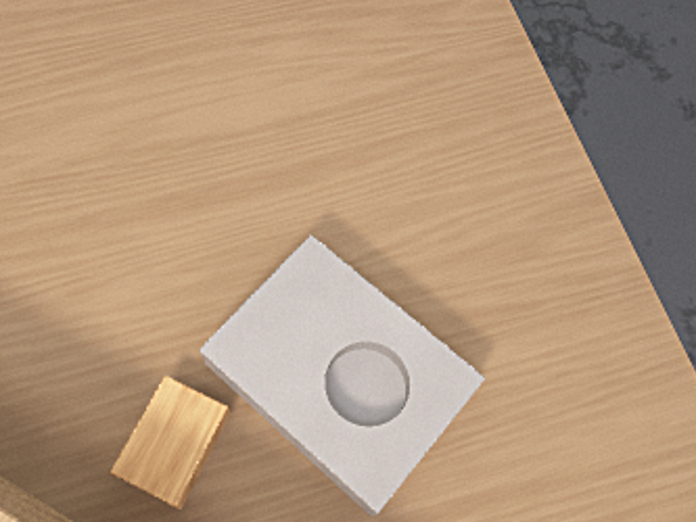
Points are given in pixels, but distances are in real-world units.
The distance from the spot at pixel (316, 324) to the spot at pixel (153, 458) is 3 in.
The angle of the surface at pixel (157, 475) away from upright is 90°.
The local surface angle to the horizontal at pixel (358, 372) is 0°.
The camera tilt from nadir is 21°.
